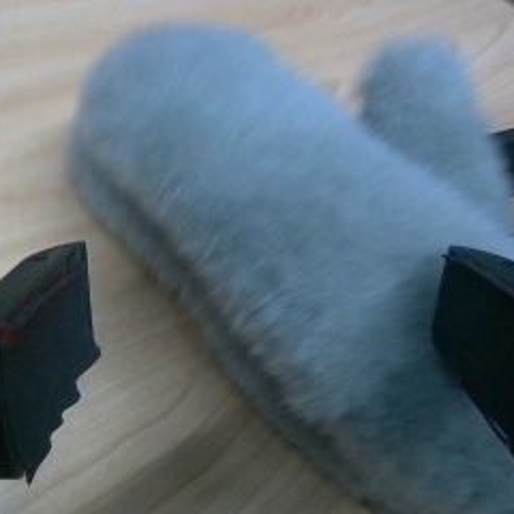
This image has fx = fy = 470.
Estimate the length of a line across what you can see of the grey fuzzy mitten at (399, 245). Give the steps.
Actual size ≈ 10.1 cm
Opposite edges: (237, 382), (501, 160)
Apparent size = √((501 - 237)² + (382 - 160)²) = 345 px
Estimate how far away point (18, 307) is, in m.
0.072
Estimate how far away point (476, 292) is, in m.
0.082
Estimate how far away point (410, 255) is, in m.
0.104
